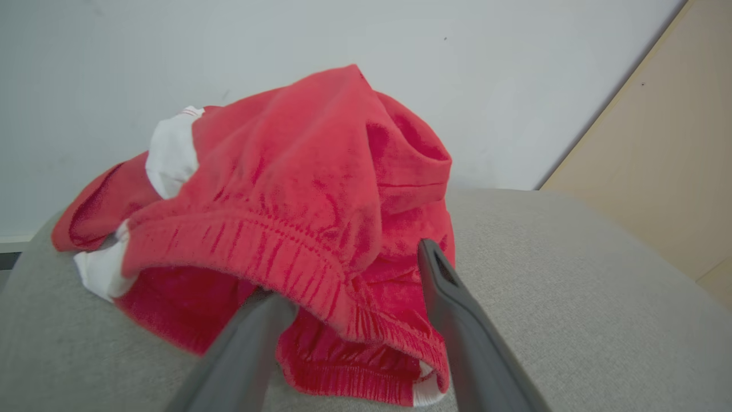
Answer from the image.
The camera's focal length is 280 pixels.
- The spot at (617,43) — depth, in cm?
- Maybe 68.1 centimeters.
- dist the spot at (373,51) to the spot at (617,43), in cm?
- Approximately 72.1 centimeters.
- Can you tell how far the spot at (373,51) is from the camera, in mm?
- It's 467 millimeters away.
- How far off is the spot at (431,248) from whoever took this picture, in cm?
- The spot at (431,248) sits about 9.9 centimeters away.
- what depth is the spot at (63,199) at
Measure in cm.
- Its depth is about 41.3 centimeters.
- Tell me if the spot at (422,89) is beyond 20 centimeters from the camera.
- yes
